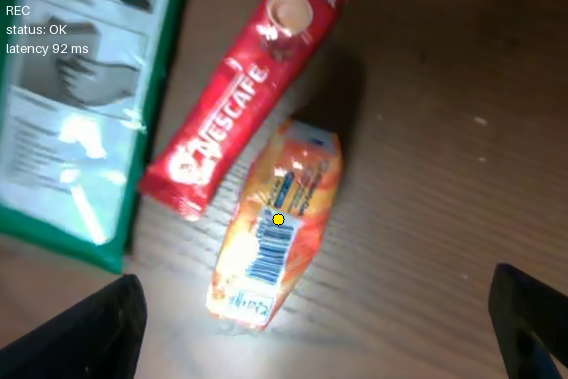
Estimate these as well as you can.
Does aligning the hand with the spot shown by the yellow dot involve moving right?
no

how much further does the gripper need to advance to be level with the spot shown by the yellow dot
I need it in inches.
around 1.7 inches

